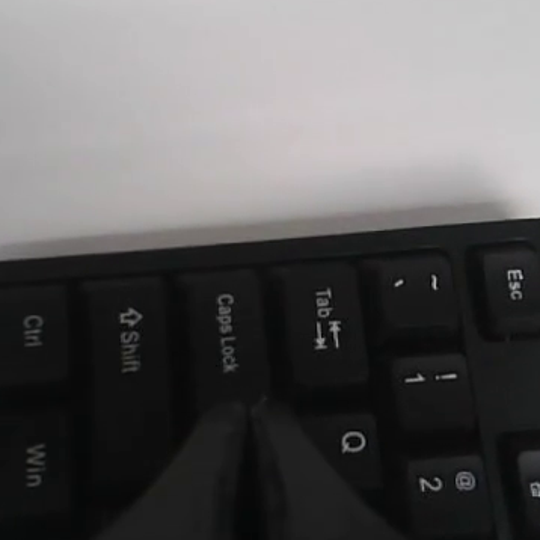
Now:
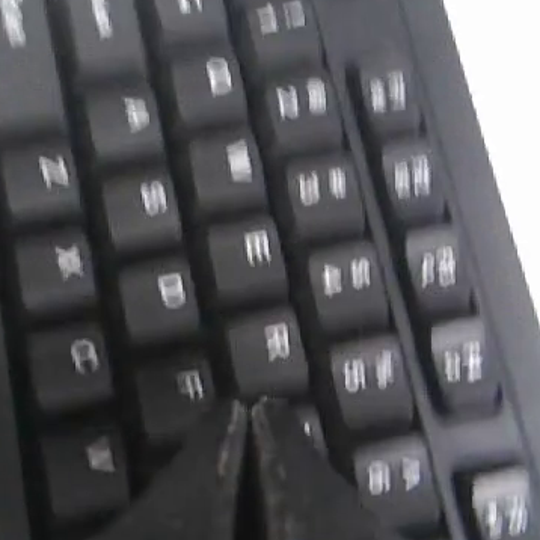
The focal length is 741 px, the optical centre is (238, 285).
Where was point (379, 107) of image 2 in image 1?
[537, 503]
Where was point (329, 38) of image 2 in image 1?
[483, 402]
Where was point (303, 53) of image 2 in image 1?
[453, 422]
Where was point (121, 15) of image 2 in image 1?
[250, 355]
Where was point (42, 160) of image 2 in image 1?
hidden
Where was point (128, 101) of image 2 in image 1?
hidden
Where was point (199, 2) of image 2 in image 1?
[339, 347]
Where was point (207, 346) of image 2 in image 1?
out of view
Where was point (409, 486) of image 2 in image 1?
out of view
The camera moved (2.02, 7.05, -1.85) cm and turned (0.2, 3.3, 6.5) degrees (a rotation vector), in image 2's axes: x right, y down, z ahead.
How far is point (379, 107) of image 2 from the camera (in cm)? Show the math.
Same point in image 1: (537, 503)
Lens distortion: small
Without the rotation = (537, 503) rotated by (-0.2, -3.3, -6.5) degrees = (511, 469)
Parallax in y = 469 - 107 = 362 px
Pixels from centre = 469 - 285 = 184 px
Depth = (focal length * move down - pixels from centre * move ahead) / parallax = (741 * 7.05 - 184 * (-1.85)) / 362 = (5224.05 - (-340.4)) / 362 = 5564.45 / 362 = 15.4 cm
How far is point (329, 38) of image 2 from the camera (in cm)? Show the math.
Same point in image 1: (483, 402)
Lens distortion: small
Without the rotation = (483, 402) rotated by (-0.2, -3.3, -6.5) degrees = (448, 377)
Parallax in y = 377 - 38 = 339 px
Pixels from centre = 377 - 285 = 92 px
Depth = (focal length * move down - pixels from centre * move ahead) / parallax = (741 * 7.05 - 92 * (-1.85)) / 339 = (5224.05 - (-170.2)) / 339 = 5394.25 / 339 = 15.9 cm
